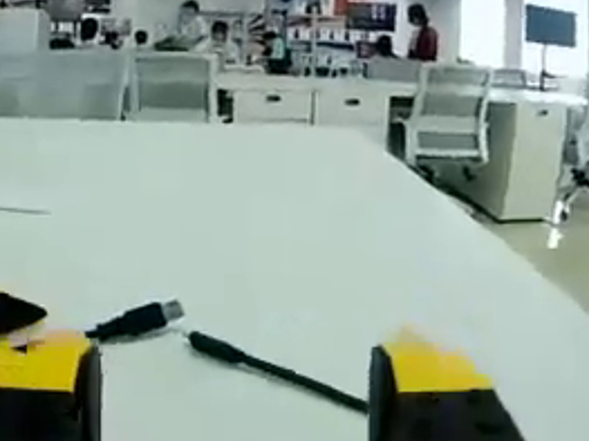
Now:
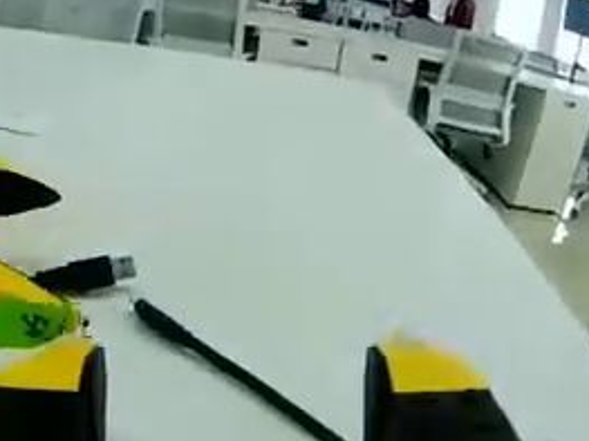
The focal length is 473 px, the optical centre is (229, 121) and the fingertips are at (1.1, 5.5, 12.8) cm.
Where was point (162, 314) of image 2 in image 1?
[213, 339]
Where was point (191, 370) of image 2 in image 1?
[243, 383]
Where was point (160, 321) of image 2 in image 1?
[212, 346]
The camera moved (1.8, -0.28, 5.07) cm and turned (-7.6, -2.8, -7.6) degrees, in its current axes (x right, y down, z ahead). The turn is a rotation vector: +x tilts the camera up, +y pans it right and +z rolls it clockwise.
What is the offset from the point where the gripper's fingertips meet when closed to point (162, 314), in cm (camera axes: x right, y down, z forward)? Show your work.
Same point in image 1: (213, 339)
Lens distortion: too large to triangulate
Depth ≈ 20.6 cm
Right of the camera ≈ -3.1 cm
Down from the camera ≈ 9.0 cm
From the fingertips = (right, down, depth) − fingertips = (-3.1, 9.0, 20.6) − (1.1, 5.5, 12.8) = (-4.2, 3.5, 7.8) cm
Is that point where the fingertips would close? no
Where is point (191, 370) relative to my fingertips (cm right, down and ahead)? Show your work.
Same point in image 1: (243, 383)
Lens distortion: too large to triangulate
Depth ≈ 18.8 cm
Right of the camera ≈ -1.7 cm
Down from the camera ≈ 11.1 cm
From the fingertips = (right, down, depth) − fingertips = (-1.7, 11.1, 18.8) − (1.1, 5.5, 12.8) = (-2.8, 5.6, 6.0) cm
Is that point where the fingertips would close? no
